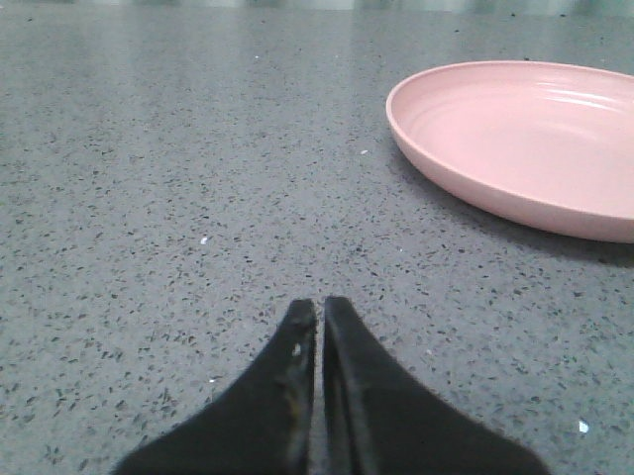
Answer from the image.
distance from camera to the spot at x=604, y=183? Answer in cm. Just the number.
26.2

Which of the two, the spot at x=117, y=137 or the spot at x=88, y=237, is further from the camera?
spot at x=117, y=137

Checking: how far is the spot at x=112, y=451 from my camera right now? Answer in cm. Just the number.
14.0

